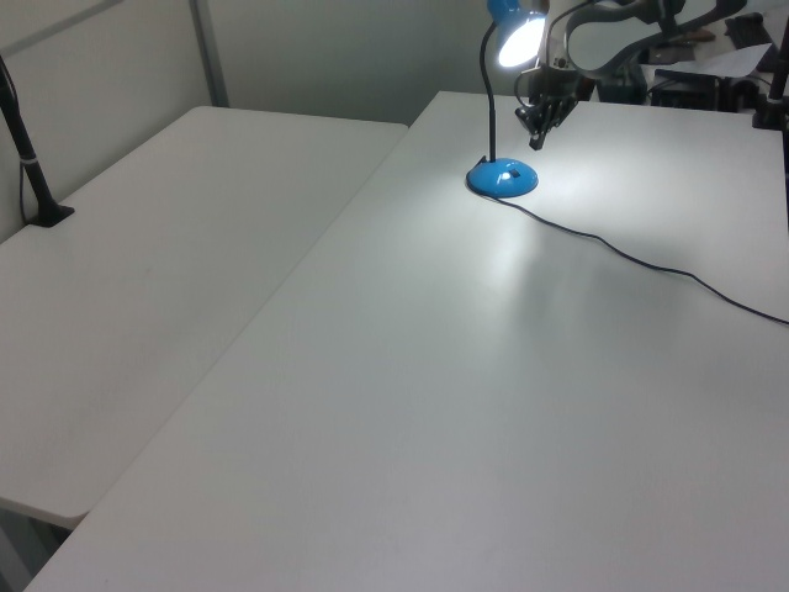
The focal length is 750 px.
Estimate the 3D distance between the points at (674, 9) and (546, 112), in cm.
33.7
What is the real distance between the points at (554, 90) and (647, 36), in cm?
24.5
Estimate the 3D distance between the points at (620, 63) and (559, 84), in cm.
18.6
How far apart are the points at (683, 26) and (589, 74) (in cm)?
14.8
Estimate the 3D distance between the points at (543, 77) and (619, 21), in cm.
22.7
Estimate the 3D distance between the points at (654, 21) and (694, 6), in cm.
5.4
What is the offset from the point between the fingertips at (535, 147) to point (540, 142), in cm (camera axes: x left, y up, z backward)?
-0.5, 0.5, 2.1
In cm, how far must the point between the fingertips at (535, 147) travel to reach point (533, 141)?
2.4
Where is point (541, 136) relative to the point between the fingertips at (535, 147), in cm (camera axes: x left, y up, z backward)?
-0.5, 1.4, 3.2
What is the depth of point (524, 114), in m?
1.29
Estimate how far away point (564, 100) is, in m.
1.31
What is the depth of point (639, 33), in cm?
102.5
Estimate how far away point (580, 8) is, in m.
1.14
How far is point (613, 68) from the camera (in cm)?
107.5
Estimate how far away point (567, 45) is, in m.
1.09
